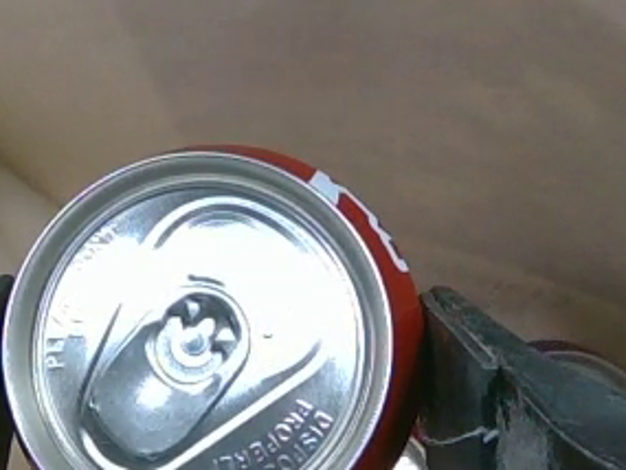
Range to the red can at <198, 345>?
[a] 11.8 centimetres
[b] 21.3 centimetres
a
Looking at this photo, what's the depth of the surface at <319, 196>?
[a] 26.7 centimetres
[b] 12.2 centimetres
b
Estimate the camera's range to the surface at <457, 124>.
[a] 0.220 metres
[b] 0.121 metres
a
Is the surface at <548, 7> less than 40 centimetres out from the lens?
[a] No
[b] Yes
b
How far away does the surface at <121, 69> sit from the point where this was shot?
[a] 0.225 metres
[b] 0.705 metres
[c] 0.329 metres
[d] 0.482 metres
a
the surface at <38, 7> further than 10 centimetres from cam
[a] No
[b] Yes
b
